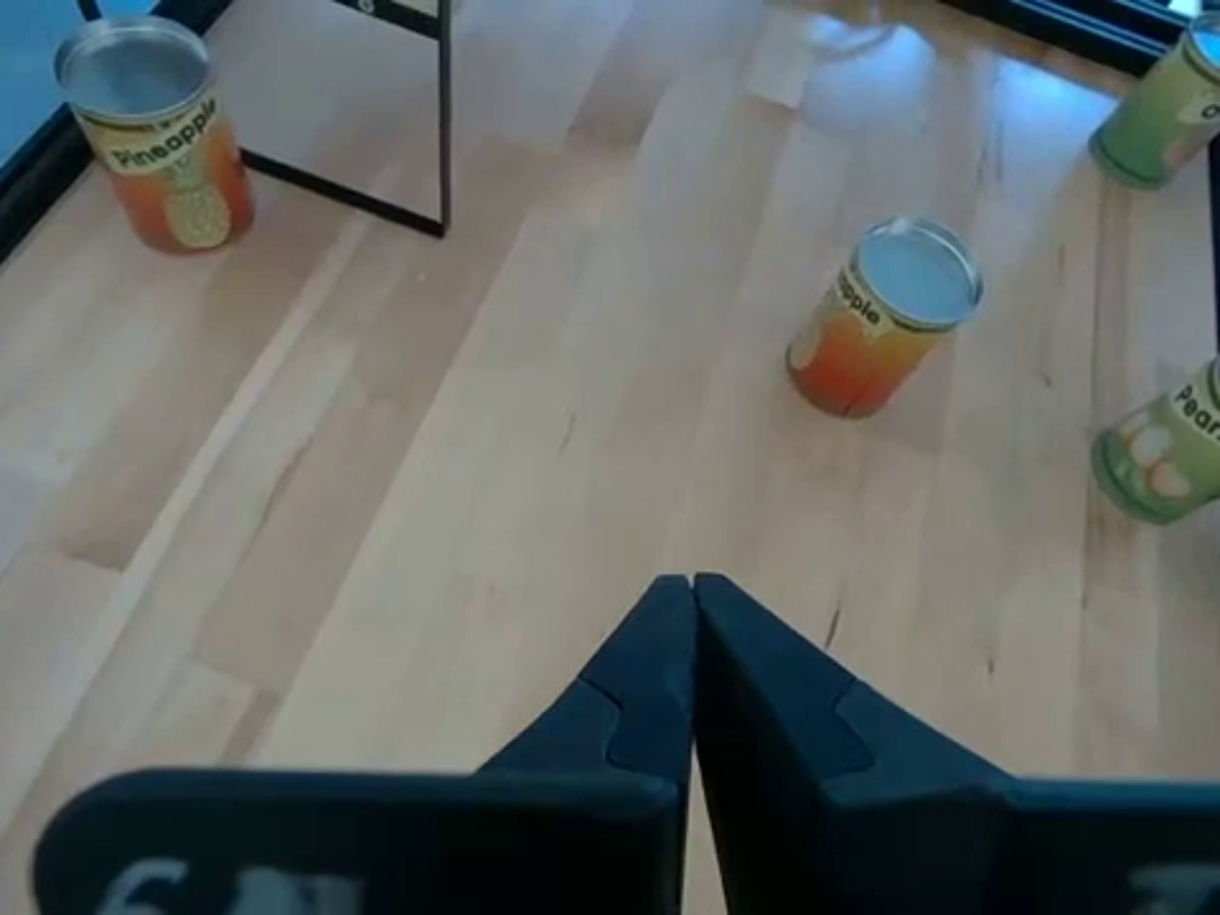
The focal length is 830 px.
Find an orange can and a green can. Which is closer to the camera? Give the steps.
Orange can: pixel (908, 288), depth: about 40.9 cm
Green can: pixel (1218, 67), depth: about 53.7 cm
Compare the depths: 40.9 < 53.7
Closer to the camera: orange can
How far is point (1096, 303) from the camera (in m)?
0.56
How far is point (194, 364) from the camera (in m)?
0.43
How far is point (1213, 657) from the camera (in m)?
0.46
